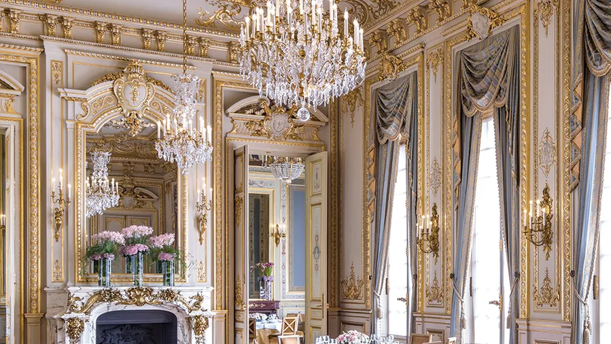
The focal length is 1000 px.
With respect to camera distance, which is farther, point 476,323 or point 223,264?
point 223,264

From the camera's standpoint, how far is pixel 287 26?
21.0 ft

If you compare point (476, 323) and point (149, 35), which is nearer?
point (476, 323)

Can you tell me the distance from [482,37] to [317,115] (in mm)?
4248

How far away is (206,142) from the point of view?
11.5 metres

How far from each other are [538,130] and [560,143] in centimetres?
44

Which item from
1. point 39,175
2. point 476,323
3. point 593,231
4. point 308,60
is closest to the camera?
point 308,60

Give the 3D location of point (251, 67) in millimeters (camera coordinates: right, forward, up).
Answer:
(-363, 6947, 720)

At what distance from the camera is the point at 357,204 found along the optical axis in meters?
14.2

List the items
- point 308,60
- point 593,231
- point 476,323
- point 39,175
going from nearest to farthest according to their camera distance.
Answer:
point 308,60 → point 593,231 → point 476,323 → point 39,175

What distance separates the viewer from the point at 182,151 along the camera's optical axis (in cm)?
1129

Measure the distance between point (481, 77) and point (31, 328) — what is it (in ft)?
21.3

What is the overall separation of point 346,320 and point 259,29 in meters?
8.41

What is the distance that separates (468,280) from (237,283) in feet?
13.6

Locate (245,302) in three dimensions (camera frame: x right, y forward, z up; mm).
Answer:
(-797, 14124, -1785)

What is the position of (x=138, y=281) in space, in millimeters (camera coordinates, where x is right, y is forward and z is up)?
(-2134, 13566, -1410)

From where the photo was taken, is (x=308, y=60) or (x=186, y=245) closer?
(x=308, y=60)

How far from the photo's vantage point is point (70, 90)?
13539mm

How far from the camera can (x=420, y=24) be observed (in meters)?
12.4

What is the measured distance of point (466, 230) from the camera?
36.3ft

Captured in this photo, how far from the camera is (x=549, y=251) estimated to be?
9.56 m

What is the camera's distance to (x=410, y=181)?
1254 centimetres

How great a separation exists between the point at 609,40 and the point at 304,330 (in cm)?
763
